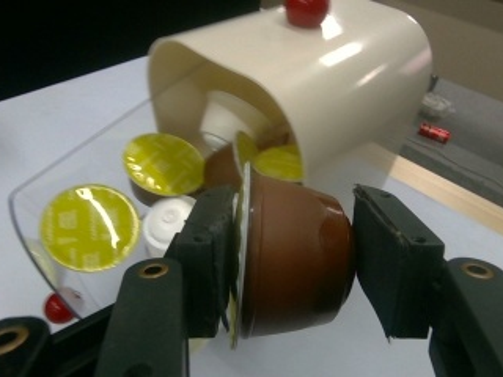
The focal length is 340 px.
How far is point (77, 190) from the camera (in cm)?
19.2
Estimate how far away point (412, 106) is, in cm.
23.9
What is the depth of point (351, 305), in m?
0.30
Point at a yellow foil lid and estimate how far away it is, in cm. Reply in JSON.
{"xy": [90, 222], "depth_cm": 18.5}
